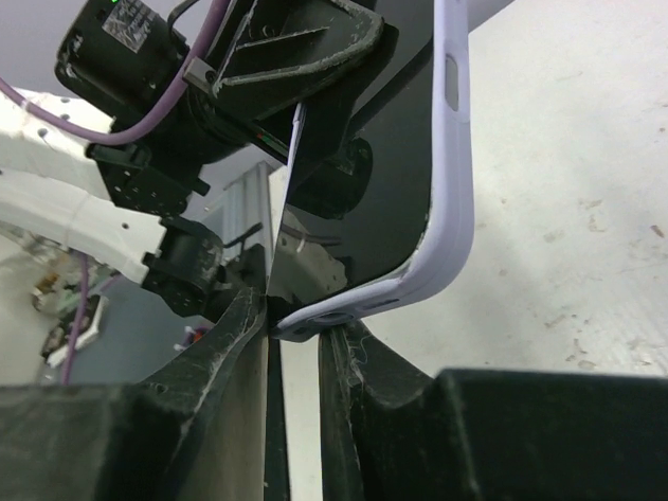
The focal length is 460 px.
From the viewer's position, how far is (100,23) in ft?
0.754

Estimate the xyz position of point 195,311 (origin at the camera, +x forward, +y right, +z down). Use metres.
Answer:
(0.489, -0.151, 0.066)

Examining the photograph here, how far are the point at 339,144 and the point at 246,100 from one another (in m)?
0.068

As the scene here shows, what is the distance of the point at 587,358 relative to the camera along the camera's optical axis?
0.324 metres

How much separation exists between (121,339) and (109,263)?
0.326 m

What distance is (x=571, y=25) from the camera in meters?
0.512

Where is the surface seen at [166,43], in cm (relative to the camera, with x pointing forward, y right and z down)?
(25.1, -9.4, -11.6)

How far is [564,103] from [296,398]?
0.390 m

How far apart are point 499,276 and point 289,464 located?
0.249m

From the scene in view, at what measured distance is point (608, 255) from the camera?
0.354 m

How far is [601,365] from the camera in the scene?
12.46 inches

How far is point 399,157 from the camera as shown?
0.117 m

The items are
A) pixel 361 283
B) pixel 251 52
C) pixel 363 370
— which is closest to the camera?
pixel 363 370

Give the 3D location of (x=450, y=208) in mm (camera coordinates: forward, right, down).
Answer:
(95, 23, -9)

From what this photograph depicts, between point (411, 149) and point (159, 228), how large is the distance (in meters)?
0.397

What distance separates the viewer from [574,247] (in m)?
0.373

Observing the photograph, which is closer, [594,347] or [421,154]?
[421,154]

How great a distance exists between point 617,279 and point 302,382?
0.287 meters

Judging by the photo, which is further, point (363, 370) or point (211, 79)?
point (211, 79)

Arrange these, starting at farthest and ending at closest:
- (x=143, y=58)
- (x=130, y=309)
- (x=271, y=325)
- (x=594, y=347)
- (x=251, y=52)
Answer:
(x=130, y=309) > (x=594, y=347) > (x=143, y=58) > (x=251, y=52) > (x=271, y=325)

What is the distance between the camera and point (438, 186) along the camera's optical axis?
0.318 ft

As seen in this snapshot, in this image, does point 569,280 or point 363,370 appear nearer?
point 363,370

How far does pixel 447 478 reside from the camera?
0.031 metres
